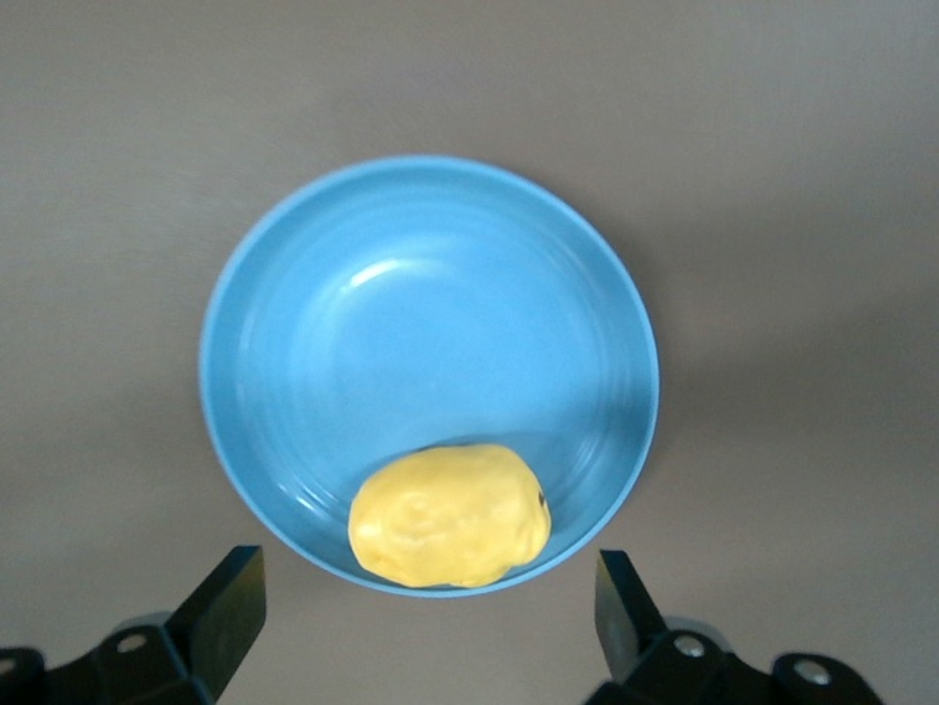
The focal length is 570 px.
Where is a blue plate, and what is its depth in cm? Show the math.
Location: (421, 301)
Endpoints: (268, 215), (591, 538)
Span in pixels = √((591 − 268)² + (538 − 215)²) = 457 px
True span ≈ 19.9 cm
Depth = focal length × true span ÷ span in pixels = 570 × 19.9 ÷ 457 = 24.8 cm
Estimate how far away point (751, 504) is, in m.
0.274
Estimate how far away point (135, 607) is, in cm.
31.0
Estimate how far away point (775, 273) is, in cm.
25.0
